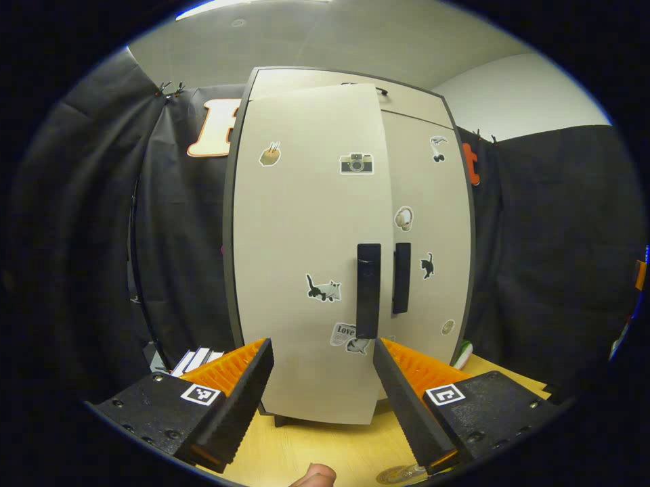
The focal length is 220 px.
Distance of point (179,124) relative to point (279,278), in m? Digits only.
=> 0.816
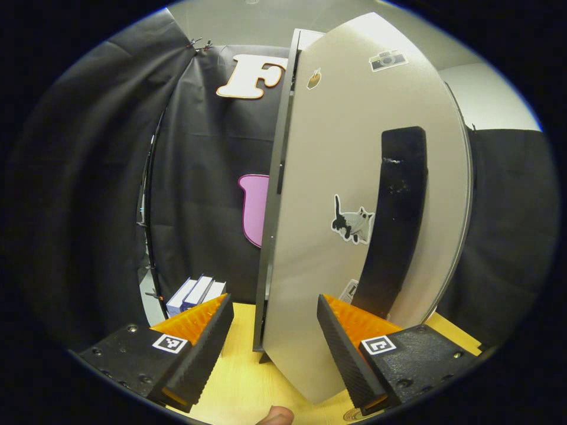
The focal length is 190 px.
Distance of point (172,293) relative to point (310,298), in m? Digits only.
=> 0.677
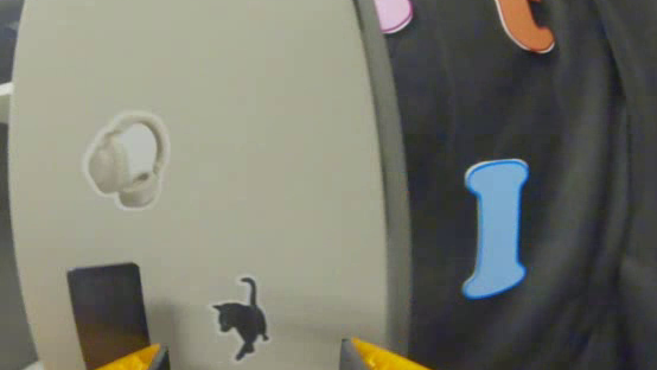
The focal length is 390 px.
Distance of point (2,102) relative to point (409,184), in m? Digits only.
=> 0.698
